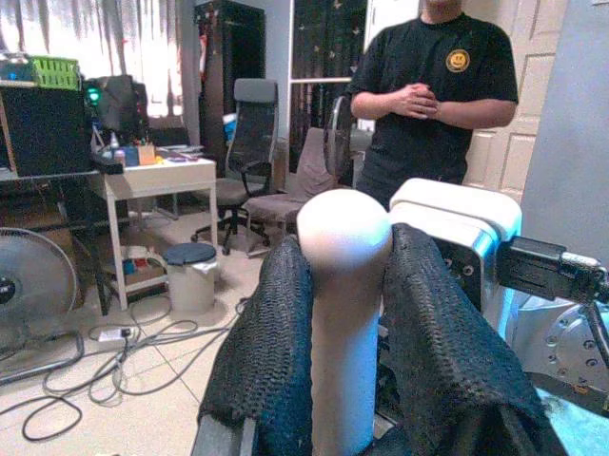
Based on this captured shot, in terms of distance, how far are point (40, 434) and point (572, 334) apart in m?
1.390

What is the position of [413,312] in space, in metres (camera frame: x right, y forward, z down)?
(0.019, 0.071, 0.016)

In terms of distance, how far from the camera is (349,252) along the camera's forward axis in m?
0.093

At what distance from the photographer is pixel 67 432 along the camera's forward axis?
1121 millimetres

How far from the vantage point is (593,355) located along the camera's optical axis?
213mm

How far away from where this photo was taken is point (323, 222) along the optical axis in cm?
9.1

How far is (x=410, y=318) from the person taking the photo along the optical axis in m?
0.071

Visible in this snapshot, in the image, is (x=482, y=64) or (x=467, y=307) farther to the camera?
(x=482, y=64)

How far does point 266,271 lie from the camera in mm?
87

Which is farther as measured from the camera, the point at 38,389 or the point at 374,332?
the point at 38,389

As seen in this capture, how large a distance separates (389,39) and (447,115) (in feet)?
1.033

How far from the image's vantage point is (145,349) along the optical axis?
4.859 ft

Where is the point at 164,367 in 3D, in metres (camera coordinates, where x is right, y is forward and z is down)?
(-0.526, 1.400, 0.508)

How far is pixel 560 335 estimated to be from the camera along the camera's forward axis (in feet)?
0.741

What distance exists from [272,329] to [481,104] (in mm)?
1133

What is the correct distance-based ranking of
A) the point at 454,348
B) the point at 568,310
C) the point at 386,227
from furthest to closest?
the point at 568,310 > the point at 386,227 > the point at 454,348

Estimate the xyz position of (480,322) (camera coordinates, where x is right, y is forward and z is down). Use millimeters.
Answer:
(29, 65, 16)

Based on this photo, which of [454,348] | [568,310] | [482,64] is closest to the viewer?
[454,348]

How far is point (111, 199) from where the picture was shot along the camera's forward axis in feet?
5.201

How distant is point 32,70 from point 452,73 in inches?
57.25

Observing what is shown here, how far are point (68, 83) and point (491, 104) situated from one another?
1505mm

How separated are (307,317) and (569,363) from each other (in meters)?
0.229

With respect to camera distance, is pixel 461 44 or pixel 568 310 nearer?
pixel 568 310
